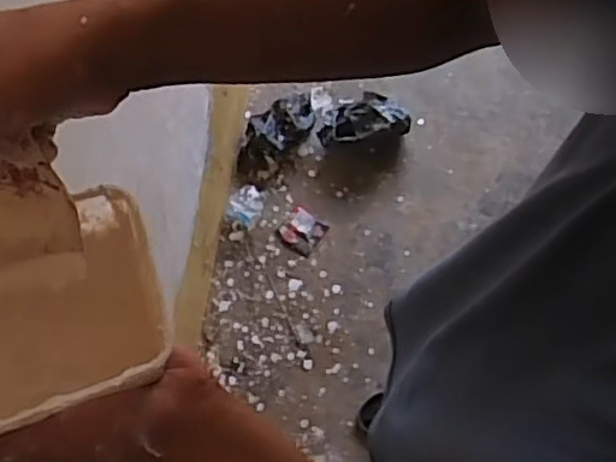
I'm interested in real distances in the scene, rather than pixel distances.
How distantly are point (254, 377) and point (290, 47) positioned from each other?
1131 mm

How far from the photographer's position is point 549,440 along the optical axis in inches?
11.24

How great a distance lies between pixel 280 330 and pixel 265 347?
4.8cm

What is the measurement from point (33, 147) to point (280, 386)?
1.135 metres

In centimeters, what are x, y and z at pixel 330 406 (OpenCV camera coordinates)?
(4.5, 35.3, 141.9)

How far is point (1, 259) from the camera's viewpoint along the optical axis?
13.91 inches

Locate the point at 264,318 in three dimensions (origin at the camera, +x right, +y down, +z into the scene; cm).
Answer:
(-9.3, 18.6, 149.5)

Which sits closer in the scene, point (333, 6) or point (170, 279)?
point (333, 6)

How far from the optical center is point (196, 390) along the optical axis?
401mm

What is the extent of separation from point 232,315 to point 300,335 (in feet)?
0.489

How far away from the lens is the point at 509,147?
5.302ft

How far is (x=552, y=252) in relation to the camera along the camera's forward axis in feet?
1.080

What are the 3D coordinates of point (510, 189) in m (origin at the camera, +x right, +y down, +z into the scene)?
(0.452, -0.092, 1.571)

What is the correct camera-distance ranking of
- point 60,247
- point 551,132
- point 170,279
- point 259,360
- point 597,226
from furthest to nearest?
1. point 551,132
2. point 259,360
3. point 170,279
4. point 60,247
5. point 597,226

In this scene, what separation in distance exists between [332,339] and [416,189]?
392mm

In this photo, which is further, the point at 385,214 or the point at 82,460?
the point at 385,214

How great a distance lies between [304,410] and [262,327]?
0.194 meters

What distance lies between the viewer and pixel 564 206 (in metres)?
0.326

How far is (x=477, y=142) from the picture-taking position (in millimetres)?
1615

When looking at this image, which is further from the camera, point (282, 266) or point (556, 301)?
point (282, 266)

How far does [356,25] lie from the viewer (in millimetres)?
403

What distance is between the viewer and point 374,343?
4.801 ft

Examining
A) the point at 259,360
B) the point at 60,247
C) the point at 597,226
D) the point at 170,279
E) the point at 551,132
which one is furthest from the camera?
the point at 551,132
